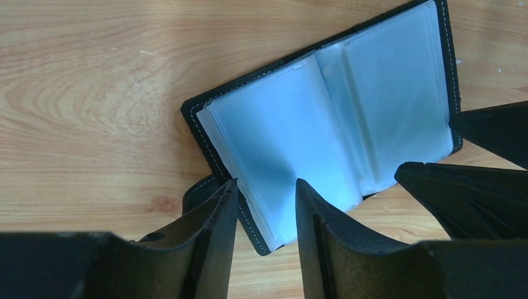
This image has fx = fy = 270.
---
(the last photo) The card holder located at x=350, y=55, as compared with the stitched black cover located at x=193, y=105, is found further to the right in the image.
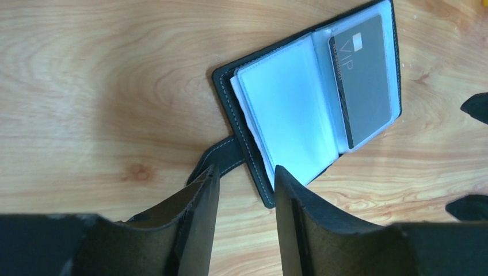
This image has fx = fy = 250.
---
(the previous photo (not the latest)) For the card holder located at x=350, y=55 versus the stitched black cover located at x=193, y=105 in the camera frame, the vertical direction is up.
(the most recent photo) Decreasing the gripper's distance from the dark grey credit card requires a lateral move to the right.
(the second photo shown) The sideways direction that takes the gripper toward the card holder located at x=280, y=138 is right.
